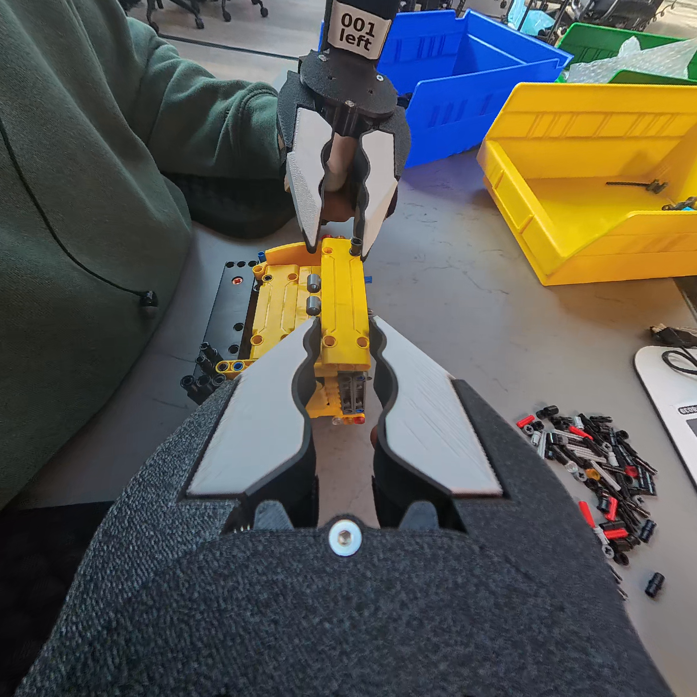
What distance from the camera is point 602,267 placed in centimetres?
29.4

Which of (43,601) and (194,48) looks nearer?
(43,601)

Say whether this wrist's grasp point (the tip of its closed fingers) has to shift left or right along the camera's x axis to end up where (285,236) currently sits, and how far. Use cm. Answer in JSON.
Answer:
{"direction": "left", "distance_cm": 7.0}

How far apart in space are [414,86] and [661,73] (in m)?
0.344

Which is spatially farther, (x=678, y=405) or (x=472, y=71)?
(x=472, y=71)

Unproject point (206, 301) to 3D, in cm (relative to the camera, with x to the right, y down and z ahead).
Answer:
(-13.3, -4.4, 27.5)

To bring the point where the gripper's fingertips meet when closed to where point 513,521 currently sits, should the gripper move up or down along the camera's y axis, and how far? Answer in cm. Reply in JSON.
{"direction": "down", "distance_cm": 4.9}

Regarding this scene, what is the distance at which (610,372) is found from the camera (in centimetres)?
27.0

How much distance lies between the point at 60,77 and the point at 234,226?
0.145 meters

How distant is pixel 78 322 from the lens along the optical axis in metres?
0.192

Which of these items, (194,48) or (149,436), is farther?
(194,48)

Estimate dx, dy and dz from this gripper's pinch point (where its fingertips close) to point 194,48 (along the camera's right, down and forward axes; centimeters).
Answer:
(-121.8, -236.3, 216.5)

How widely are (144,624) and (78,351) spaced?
21.7 cm

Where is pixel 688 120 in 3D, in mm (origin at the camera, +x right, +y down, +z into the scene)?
(435, -292, 374)

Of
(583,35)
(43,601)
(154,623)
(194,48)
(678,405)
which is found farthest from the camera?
(194,48)

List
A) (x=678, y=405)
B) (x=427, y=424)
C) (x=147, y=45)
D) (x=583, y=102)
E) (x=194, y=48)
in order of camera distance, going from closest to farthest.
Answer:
(x=427, y=424) < (x=678, y=405) < (x=147, y=45) < (x=583, y=102) < (x=194, y=48)

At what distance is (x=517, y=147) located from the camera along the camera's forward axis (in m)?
0.372

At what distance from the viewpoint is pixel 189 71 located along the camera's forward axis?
309 mm

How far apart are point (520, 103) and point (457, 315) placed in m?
0.263

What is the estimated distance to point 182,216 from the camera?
0.311 meters

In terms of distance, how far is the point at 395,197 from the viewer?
21.9 centimetres

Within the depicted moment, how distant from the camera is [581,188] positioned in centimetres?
40.9

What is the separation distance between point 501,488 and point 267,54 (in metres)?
3.394

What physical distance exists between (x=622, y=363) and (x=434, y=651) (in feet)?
1.128

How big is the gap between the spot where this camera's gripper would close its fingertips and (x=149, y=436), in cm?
17.3

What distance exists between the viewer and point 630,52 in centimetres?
47.8

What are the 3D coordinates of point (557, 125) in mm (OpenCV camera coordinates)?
(255, -272, 357)
